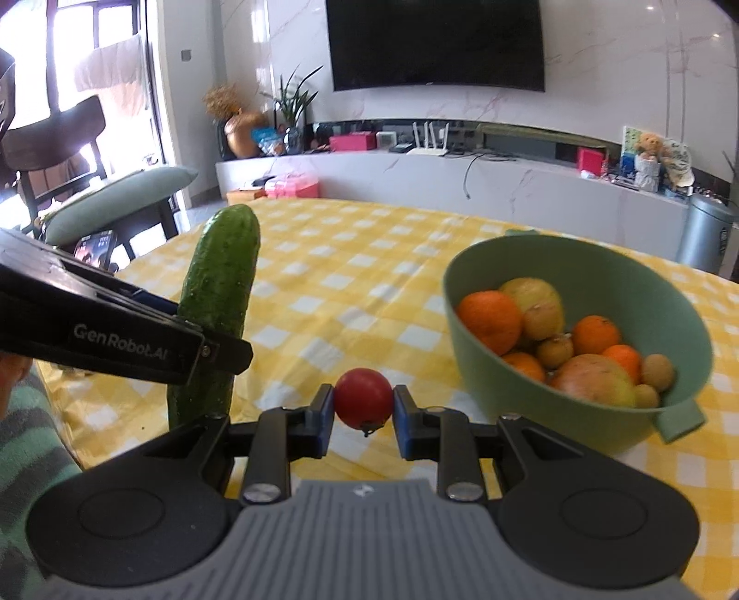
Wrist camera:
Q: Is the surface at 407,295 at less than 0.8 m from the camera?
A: yes
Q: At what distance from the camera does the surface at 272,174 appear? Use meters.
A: 2.13 m
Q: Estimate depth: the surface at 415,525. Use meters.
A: 0.05 m
